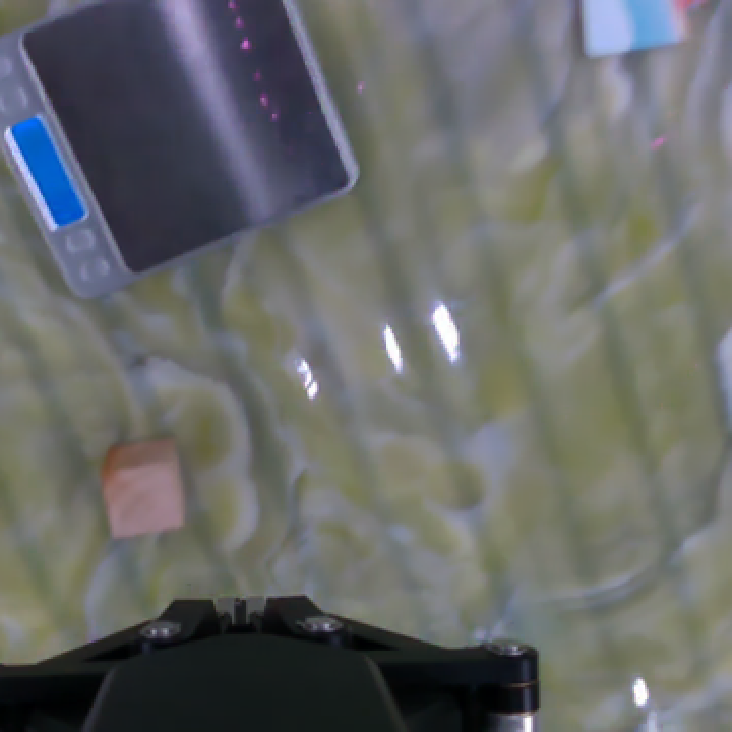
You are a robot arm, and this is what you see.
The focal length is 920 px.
Measured across, the tiny tan-orange cube comes to 3.4 centimetres.
From the viewpoint of this photo, the scale is 36.3 centimetres away.
